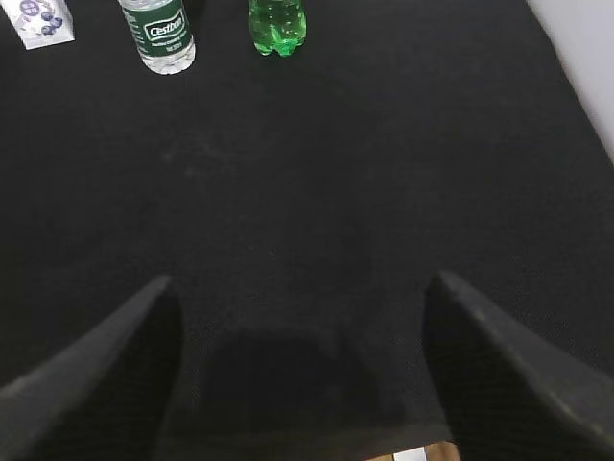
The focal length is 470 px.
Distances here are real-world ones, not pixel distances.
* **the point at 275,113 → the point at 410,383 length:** 26.4 cm
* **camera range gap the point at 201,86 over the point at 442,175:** 8.0 cm
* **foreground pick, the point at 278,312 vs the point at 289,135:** the point at 278,312
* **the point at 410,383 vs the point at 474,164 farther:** the point at 474,164
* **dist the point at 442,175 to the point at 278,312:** 17.5 cm
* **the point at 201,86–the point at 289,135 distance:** 11.3 cm
